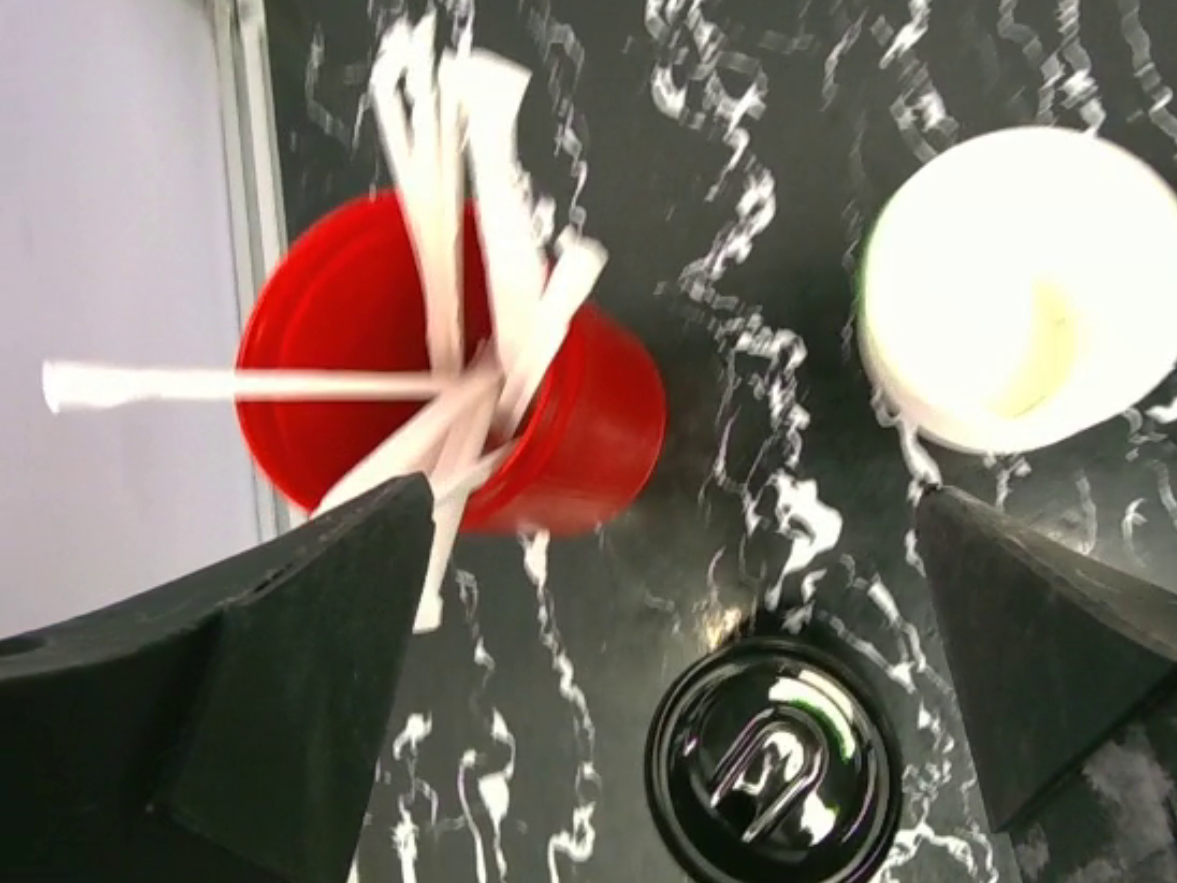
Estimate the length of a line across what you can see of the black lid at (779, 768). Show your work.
Actual size ~ 8.8 cm
Edge pixels: (645, 768), (901, 768)
Apparent size = 901 - 645 = 256 px
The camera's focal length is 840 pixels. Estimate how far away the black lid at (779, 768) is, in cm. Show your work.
Distance from the camera = focal length * actual size / apparent size = 840 * 8.8 / 256 = 28.9 cm
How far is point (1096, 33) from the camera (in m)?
0.380
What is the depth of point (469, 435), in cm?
26.1
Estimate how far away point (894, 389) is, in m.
0.268
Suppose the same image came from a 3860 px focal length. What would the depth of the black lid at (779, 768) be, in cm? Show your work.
Distance from the camera = focal length * actual size / apparent size = 3860 * 8.8 / 256 = 132.7 cm
